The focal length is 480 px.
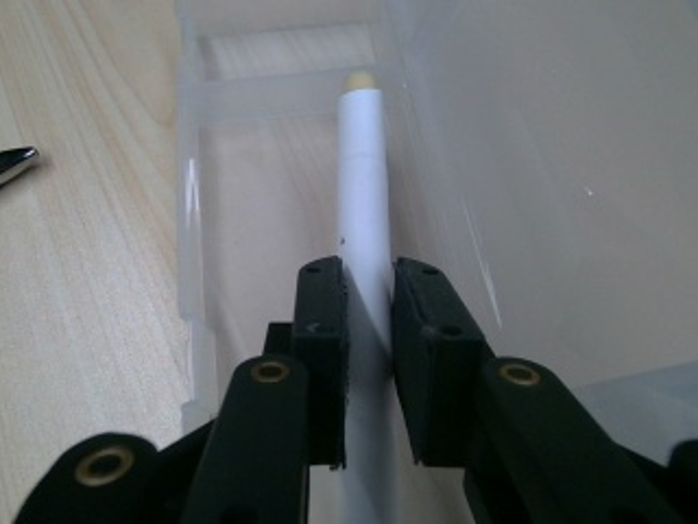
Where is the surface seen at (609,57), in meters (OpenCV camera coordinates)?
(0.097, -0.076, 0.181)

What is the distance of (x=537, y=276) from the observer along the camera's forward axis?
14.7 cm

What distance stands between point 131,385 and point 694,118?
0.671 ft

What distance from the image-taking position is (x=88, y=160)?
155mm

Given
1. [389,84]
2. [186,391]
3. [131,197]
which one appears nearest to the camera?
[186,391]

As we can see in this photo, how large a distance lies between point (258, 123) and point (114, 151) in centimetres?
5.0

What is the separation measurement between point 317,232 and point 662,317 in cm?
10.5

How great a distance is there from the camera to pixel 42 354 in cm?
13.1

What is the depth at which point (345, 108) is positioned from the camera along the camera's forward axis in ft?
0.356

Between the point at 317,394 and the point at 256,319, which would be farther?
the point at 256,319

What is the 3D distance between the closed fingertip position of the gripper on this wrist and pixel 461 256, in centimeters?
4.9

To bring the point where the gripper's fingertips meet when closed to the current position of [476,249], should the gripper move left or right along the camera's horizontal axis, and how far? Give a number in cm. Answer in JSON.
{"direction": "right", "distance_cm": 3.7}

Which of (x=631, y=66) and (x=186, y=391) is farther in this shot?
(x=631, y=66)

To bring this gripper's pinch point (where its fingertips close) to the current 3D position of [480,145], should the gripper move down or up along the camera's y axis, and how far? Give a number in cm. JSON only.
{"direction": "up", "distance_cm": 4.6}

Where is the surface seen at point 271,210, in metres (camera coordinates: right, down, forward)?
(-0.025, -0.016, 0.151)

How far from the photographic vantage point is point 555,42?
183 mm

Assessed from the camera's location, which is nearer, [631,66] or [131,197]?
[131,197]

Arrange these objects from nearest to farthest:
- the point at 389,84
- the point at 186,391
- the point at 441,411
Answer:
the point at 441,411, the point at 186,391, the point at 389,84

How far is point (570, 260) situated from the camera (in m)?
0.150

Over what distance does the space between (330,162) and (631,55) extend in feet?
0.400

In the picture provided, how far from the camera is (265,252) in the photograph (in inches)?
5.74

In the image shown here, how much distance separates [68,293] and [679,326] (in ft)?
0.594

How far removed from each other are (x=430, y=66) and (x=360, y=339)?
126 mm

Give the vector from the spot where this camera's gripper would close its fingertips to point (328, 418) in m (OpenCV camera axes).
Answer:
(-0.005, 0.018, -0.039)

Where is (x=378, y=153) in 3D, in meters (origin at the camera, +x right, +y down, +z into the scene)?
(0.006, -0.022, 0.099)

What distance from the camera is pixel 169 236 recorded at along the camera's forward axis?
0.480 ft

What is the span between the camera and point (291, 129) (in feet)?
0.536
